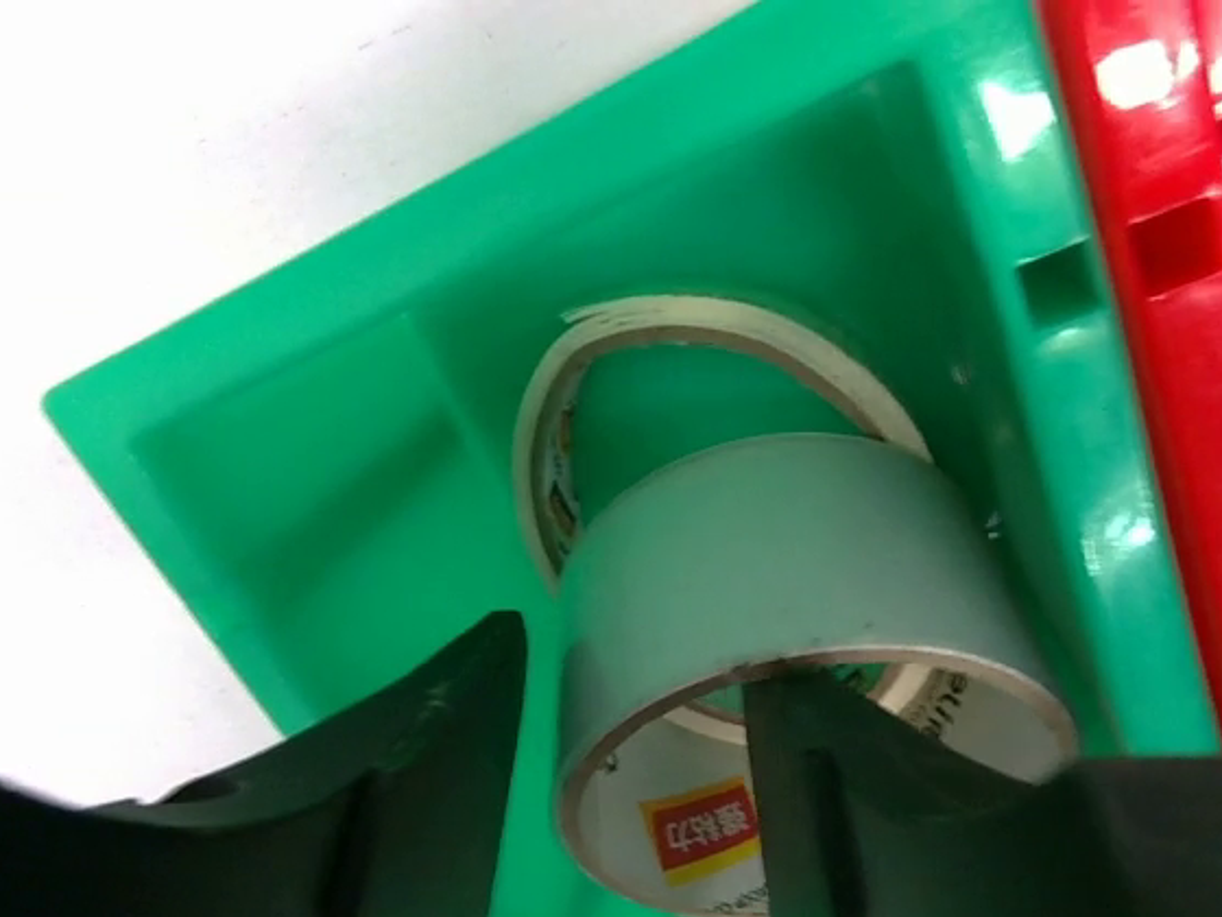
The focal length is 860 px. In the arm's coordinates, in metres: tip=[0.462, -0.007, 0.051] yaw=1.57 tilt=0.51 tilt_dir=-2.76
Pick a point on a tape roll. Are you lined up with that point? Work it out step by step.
Tape roll: at (767, 555)
Where the gripper would land: (629, 629)
Offset right in the image ~ 0.025 m
Offset up in the image ~ 0.023 m
Image right, in the arm's axes = (cos(yaw), sin(yaw)) = (cos(1.57), sin(1.57)) = (0.001, 1.000)
Image up, in the arm's axes = (-sin(yaw), cos(yaw)) = (-1.000, 0.001)
Move = offset right * image right + offset up * image up = 0.025 * (0.001, 1.000) + 0.023 * (-1.000, 0.001) = (-0.023, 0.025) m
Goal = tip + move = (0.462, -0.007) + (-0.023, 0.025) = (0.439, 0.018) m
Distance to move = sqrt((-0.023)**2 + 0.025**2) = 0.034 m
Lined up (within 0.02 m)? 0.034 >= 0.02, so no
